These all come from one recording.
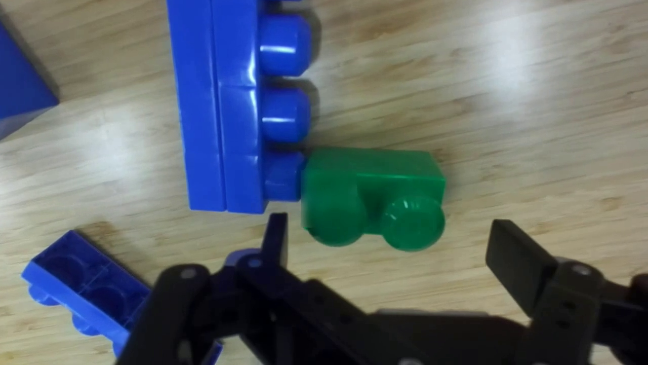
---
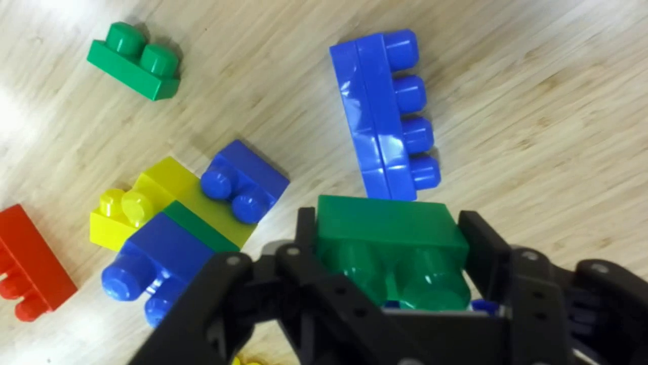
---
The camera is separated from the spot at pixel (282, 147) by 13 inches.
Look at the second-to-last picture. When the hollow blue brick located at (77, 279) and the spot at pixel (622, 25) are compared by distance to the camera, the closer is the spot at pixel (622, 25).
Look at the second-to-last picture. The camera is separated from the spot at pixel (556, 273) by 5 inches.
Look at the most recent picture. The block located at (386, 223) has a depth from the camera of 6 inches.
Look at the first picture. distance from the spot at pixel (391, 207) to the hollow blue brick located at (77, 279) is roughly 8 inches
